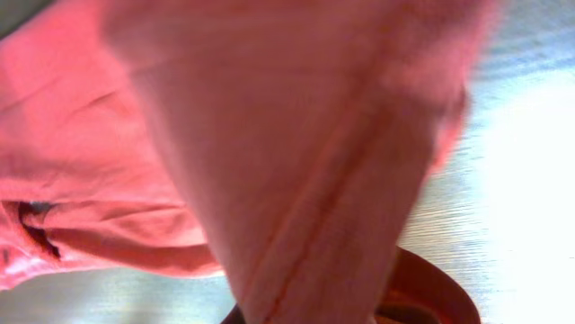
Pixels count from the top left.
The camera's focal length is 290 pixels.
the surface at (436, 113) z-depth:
140 millimetres.
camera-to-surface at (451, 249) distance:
195 millimetres.
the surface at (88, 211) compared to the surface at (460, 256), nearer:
The surface at (460, 256).
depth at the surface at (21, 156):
262 millimetres.
